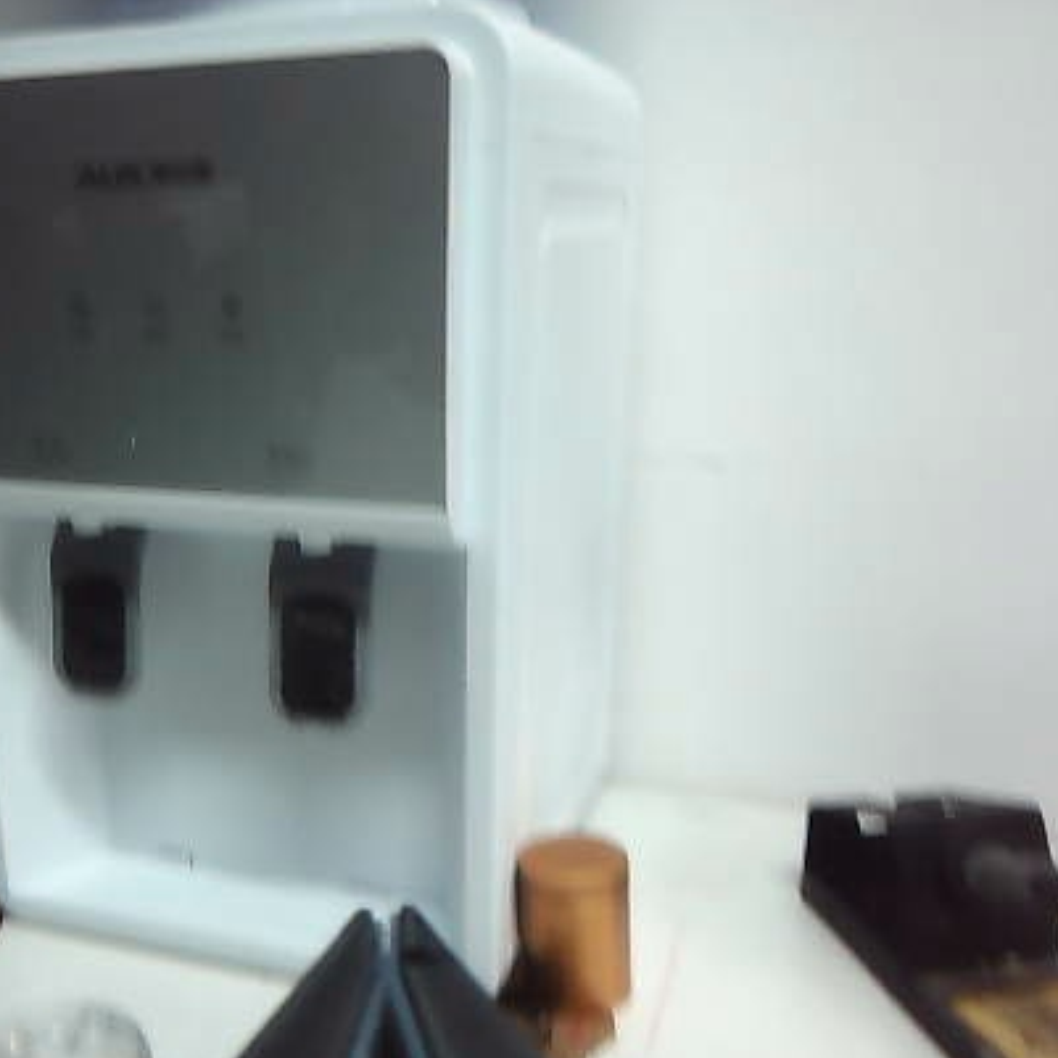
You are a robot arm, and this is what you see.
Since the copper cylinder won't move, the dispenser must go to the right in the image to meet it.
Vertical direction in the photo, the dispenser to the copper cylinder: down.
